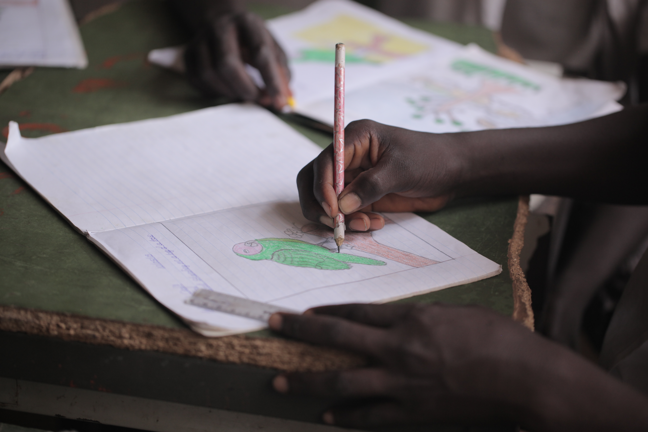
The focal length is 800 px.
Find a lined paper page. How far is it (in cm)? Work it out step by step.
Location: (289, 260)
Opposite edges: (94, 241), (499, 267)
Apparent size = √((499 − 94)² + (267 − 241)²) = 406 px
Actual size ≈ 26.9 cm
Distance = focal length × actual size ÷ apparent size = 800 × 26.9 ÷ 406 = 53.0 cm
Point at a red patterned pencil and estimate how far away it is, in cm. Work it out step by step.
Location: (339, 138)
Opposite edges: (339, 43), (339, 251)
Apparent size = 251 − 43 = 208 px
Actual size ≈ 14.1 cm
Distance = focal length × actual size ÷ apparent size = 800 × 14.1 ÷ 208 = 54.2 cm
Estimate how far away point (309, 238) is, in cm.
55.5
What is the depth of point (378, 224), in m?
0.568
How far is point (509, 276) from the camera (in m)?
0.534
